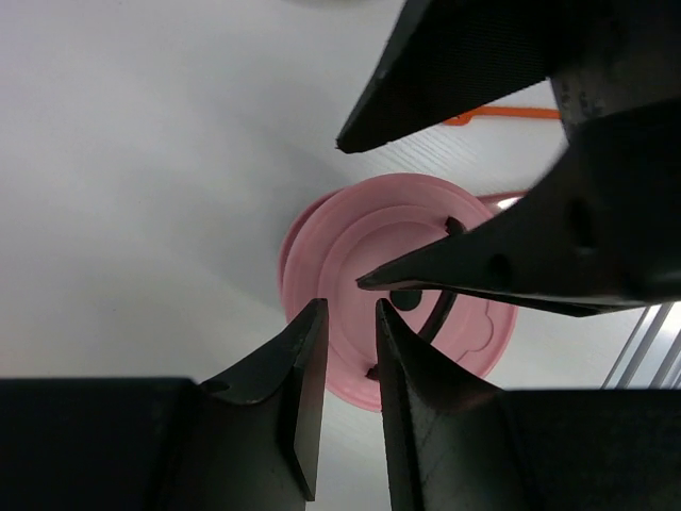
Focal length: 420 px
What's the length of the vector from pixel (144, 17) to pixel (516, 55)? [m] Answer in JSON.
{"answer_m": 0.328}
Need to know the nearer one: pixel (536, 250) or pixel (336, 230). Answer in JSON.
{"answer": "pixel (536, 250)"}
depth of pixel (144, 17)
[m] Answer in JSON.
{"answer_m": 0.334}
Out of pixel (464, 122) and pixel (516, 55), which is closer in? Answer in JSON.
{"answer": "pixel (516, 55)"}
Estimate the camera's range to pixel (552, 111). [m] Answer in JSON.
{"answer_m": 0.378}
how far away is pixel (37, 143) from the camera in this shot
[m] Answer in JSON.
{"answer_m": 0.324}
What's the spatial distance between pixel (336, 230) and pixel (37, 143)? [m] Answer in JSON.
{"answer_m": 0.279}
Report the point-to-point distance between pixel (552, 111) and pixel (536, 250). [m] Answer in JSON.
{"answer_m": 0.356}
